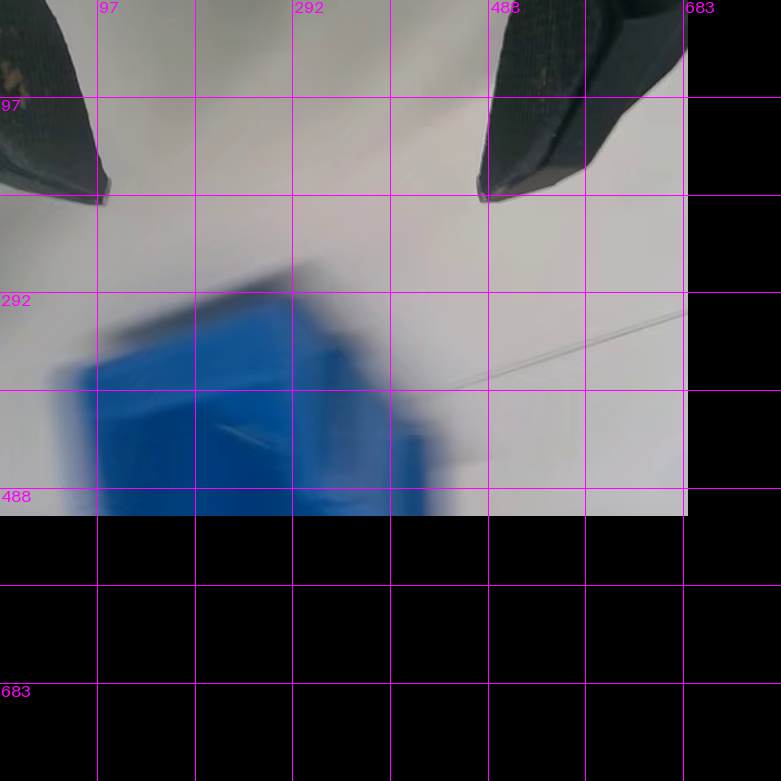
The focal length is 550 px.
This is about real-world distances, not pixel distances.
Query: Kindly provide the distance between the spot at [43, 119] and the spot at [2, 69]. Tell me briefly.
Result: Approximately 0.011 metres.
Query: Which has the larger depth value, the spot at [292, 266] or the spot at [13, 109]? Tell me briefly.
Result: The spot at [292, 266], by depth.
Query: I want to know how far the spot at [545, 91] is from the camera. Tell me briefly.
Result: Approximately 0.071 metres.
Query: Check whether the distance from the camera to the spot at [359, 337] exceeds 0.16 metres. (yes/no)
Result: Yes.
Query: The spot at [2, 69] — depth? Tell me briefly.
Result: Maybe 0.070 metres.
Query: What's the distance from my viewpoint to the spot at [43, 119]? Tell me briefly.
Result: It's roughly 0.079 metres from the lens.
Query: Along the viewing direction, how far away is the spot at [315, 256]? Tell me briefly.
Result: It's roughly 0.208 metres from the lens.
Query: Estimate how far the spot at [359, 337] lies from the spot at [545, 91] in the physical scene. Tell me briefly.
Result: approx 0.179 metres
